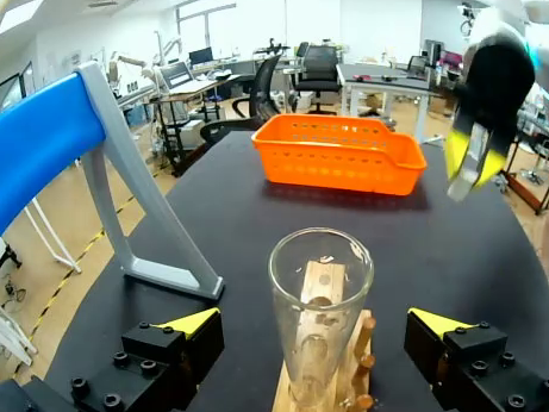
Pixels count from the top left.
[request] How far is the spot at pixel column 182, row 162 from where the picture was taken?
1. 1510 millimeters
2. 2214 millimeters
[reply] 2.
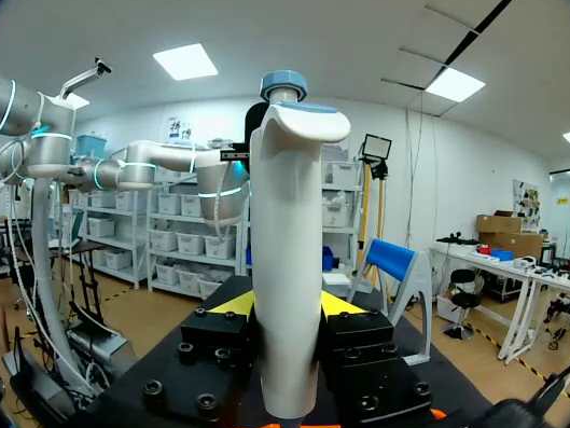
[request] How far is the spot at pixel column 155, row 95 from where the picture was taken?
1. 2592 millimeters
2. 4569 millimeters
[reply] 1.
